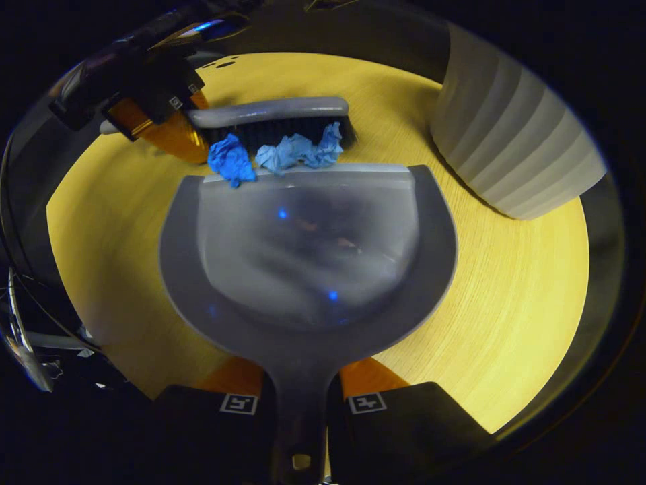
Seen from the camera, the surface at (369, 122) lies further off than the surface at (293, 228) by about 45 mm.
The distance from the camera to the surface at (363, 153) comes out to 176 mm.
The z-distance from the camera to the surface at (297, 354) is 105 mm.
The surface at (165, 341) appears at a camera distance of 122 mm.
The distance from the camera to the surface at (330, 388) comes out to 79 mm.
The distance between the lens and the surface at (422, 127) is 196 mm.
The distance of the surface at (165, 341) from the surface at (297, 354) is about 115 mm.
